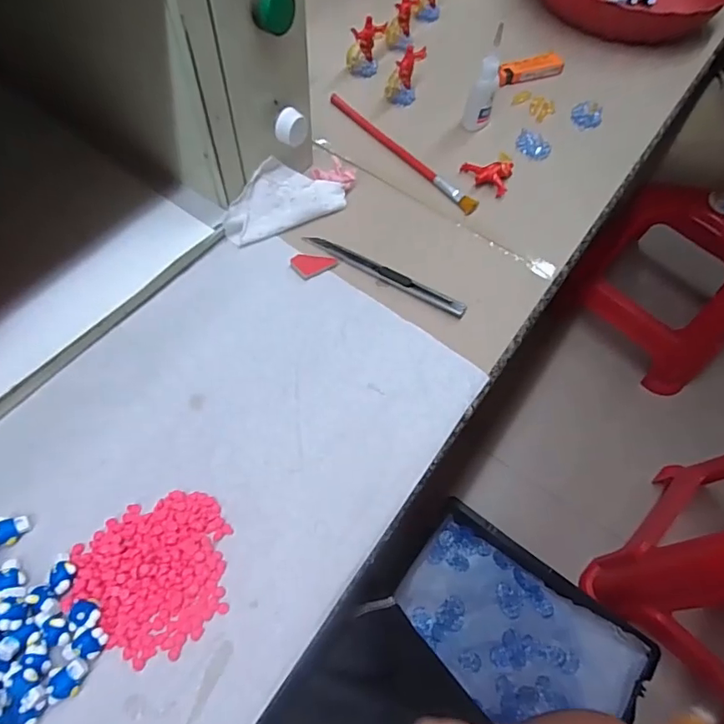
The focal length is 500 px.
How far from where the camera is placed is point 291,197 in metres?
0.435

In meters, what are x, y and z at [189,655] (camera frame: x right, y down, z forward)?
(-0.096, 0.166, 0.277)

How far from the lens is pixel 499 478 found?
1088mm

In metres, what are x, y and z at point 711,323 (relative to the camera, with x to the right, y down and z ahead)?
(0.730, -0.078, 1.038)

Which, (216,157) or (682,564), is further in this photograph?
(682,564)

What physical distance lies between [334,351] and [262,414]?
0.072m

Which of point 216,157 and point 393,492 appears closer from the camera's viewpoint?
point 393,492

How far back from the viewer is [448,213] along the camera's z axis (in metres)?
0.458

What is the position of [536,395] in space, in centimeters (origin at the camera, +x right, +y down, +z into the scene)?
(40.0, 7.9, 113.7)

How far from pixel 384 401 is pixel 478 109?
322mm

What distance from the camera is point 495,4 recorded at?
2.139ft

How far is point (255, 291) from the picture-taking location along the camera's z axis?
0.404 m

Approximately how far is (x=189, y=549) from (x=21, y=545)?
0.100 metres

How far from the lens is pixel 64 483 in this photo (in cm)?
32.3

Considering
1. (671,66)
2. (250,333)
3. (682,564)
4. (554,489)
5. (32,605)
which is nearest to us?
(32,605)

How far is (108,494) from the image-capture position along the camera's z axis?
321 mm

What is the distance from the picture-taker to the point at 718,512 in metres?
1.036

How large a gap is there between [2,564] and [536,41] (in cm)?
71.7

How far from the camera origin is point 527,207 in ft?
1.543

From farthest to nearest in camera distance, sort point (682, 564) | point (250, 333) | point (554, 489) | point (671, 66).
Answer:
1. point (554, 489)
2. point (682, 564)
3. point (671, 66)
4. point (250, 333)

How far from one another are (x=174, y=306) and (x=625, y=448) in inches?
42.39

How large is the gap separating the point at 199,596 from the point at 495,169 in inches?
16.70
